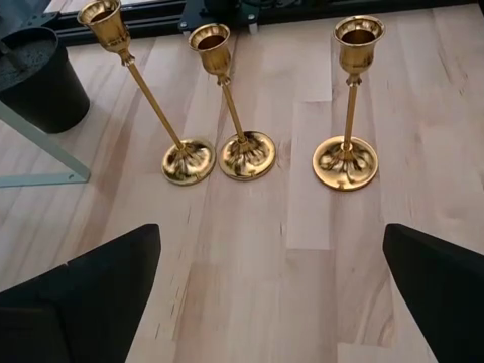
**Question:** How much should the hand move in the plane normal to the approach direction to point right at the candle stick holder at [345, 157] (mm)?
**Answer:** 91 millimetres to the right and 33 millimetres down

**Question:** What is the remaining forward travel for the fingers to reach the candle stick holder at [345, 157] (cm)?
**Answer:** 22.6 centimetres

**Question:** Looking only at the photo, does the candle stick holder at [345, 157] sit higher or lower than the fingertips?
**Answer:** higher

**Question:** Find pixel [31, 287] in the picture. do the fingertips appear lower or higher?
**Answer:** higher

